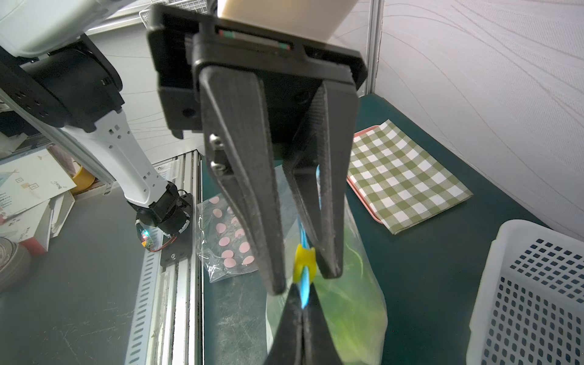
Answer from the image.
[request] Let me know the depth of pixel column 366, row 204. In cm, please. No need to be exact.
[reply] It's about 52 centimeters away.
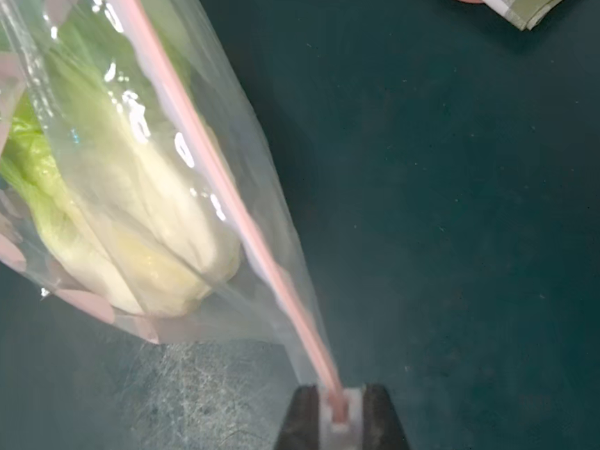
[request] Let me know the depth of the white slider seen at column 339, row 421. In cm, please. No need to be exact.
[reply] It's about 9 centimeters away.
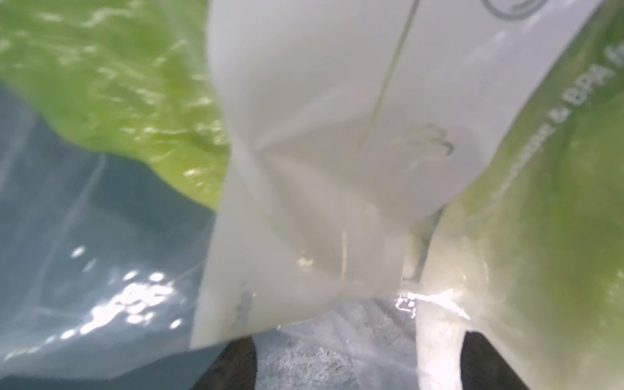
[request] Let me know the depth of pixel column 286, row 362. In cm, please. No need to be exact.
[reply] It's about 22 centimeters away.
